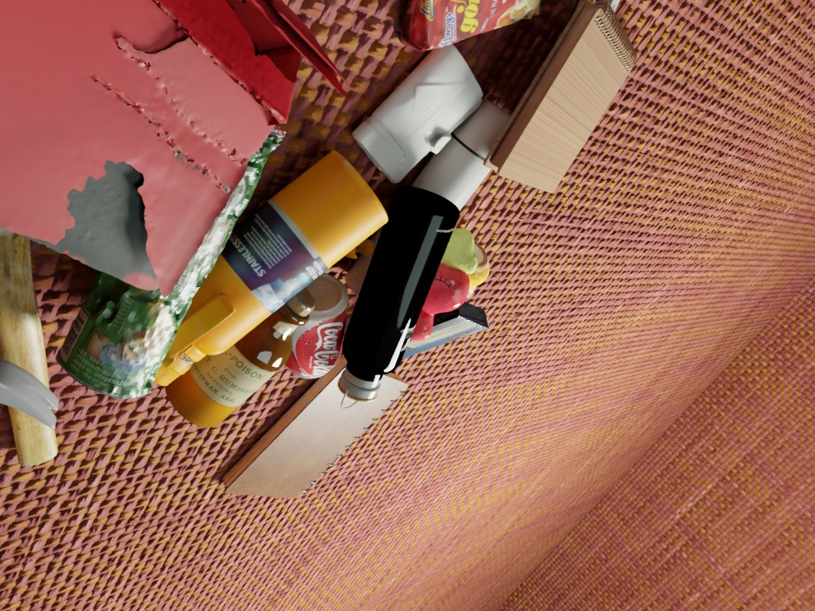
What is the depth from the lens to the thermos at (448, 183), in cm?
75.7
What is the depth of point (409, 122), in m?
0.659
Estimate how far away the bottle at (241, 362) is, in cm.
70.7
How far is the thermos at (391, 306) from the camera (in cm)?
74.1
